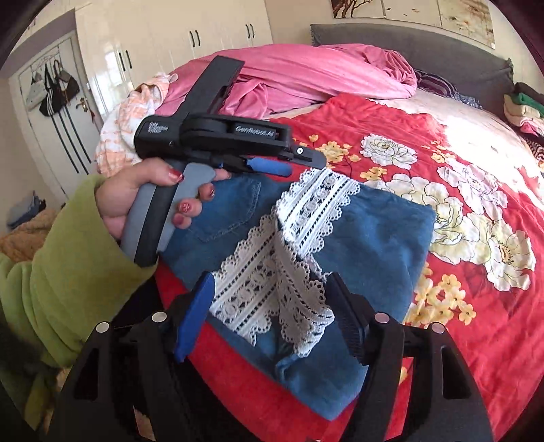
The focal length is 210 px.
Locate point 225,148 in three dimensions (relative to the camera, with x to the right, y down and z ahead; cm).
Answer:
(-3.6, -5.9, 15.6)

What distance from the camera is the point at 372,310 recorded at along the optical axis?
79 mm

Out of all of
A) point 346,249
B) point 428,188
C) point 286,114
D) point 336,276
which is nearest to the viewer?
point 336,276

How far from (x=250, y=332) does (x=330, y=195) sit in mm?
156

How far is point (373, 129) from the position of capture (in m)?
0.420

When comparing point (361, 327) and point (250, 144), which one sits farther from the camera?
point (250, 144)

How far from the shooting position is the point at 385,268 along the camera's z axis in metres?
0.162

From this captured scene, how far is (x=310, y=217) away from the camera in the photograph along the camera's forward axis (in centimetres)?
20.5

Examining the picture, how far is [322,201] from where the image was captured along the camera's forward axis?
21.3 cm

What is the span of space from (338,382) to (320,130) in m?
0.403

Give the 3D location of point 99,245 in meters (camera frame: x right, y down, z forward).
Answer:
(-0.149, 0.020, 0.135)

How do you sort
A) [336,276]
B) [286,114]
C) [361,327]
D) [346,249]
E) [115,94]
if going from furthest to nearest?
[115,94], [286,114], [346,249], [336,276], [361,327]

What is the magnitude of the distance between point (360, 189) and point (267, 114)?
1.750 ft

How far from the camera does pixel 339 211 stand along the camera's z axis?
0.675 feet

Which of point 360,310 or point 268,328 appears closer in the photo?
point 360,310

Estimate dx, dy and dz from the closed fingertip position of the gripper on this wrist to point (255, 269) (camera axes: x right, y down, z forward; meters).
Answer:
(-0.015, 0.005, 0.055)

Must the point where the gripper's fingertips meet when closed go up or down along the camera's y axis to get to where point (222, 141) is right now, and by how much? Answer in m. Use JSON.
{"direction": "up", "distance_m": 0.096}

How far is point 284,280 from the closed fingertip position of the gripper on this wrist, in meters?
0.018

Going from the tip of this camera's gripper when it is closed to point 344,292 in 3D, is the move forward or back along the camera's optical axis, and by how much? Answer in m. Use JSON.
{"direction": "back", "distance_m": 0.036}

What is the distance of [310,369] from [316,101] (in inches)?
31.27

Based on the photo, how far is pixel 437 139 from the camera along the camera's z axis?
0.347 metres

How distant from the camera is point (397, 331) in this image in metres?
0.062

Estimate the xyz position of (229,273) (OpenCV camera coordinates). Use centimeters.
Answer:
(-3.7, 4.6, 18.3)

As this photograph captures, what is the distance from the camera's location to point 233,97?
0.551 meters

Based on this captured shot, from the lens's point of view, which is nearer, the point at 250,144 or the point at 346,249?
the point at 250,144

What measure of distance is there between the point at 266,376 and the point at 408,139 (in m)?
0.489

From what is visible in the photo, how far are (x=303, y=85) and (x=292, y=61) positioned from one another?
98 mm
